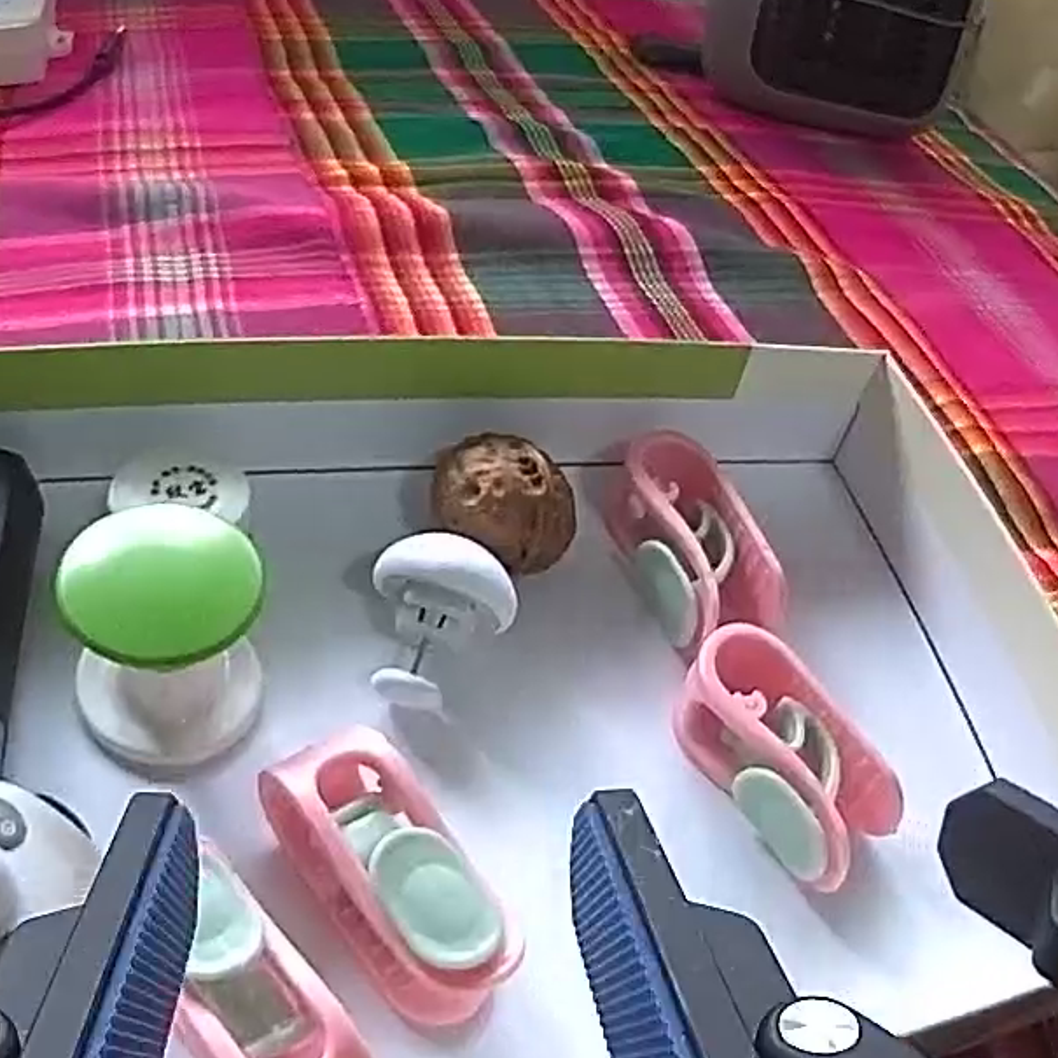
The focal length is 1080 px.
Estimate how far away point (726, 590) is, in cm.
21.2
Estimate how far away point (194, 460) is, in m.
0.202
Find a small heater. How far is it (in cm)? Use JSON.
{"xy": [842, 9], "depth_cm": 36.5}
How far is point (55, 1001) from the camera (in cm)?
8.3
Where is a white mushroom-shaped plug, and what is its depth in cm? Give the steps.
Position in the image: (445, 584)
Edge pixels: (391, 621), (510, 623)
Apparent span = √((510 - 391)² + (623 - 621)²) = 119 px
Real span ≈ 2.1 cm
Distance from the camera = focal length · real span / apparent span = 1080 · 2.1 / 119 = 19.1 cm
